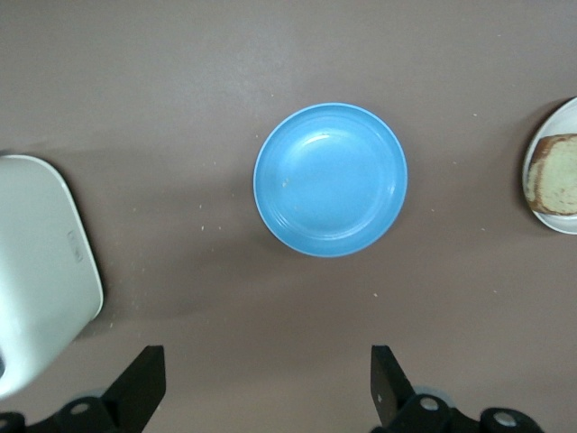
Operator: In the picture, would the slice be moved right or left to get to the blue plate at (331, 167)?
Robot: left
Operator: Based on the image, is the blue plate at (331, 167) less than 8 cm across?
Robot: no
